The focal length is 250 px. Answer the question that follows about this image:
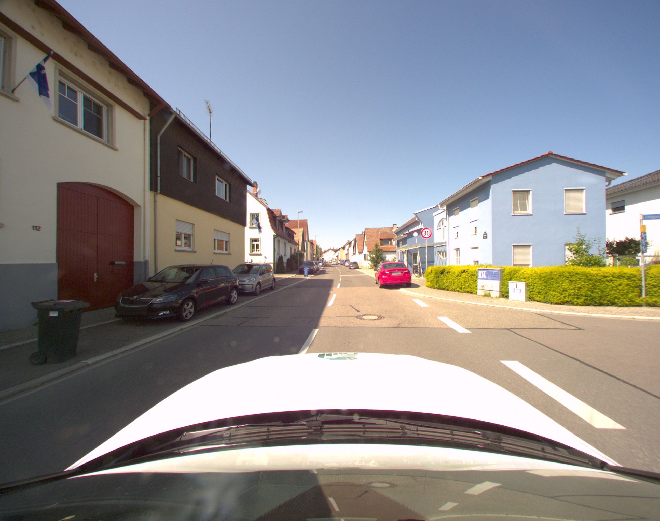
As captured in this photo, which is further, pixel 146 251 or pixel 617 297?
pixel 146 251

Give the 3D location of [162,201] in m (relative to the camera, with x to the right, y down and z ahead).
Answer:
(-6.90, -2.30, 9.90)

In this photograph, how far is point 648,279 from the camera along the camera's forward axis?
288 inches

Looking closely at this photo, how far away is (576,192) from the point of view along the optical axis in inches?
488

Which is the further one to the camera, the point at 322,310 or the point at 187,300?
the point at 322,310

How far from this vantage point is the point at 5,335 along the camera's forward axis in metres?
4.62

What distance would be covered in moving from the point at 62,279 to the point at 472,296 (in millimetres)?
13289

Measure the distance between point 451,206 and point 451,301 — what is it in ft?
36.6

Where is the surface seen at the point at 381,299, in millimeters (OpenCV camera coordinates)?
(1869, 1597, 9869)

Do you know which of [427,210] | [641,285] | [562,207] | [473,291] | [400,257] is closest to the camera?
[641,285]

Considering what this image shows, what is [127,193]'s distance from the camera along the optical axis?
826cm

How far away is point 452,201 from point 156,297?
55.1 ft

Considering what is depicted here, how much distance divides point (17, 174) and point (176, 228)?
5468mm

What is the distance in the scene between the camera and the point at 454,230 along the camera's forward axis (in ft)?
57.2

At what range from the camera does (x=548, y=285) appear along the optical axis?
803cm

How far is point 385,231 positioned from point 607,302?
133 ft

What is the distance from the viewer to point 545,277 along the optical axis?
811 cm

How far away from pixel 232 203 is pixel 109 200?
861 cm

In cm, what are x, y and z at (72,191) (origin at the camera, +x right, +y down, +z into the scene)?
(-725, -184, 684)

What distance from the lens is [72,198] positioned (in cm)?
679

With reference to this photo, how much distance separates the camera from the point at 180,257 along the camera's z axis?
11044mm

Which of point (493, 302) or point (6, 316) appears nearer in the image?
point (6, 316)

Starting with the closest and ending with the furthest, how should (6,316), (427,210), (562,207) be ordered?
1. (6,316)
2. (562,207)
3. (427,210)
